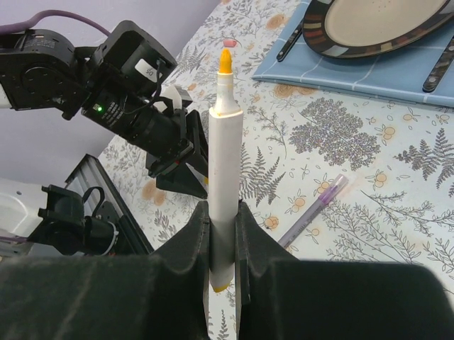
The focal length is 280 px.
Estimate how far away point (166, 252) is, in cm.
8.1
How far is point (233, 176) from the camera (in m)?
0.107
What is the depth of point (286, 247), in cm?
32.9
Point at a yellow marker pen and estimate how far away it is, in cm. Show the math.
Location: (225, 163)
Edge pixels: (208, 169), (239, 169)
Apparent span = 239 - 208 = 31 px
Physical span ≈ 1.2 cm
Depth = focal length × physical span / apparent span = 280 × 1.2 / 31 = 10.8 cm
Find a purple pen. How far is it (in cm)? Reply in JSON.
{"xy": [313, 211], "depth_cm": 32.2}
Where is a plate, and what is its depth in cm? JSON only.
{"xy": [383, 21], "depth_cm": 37.8}
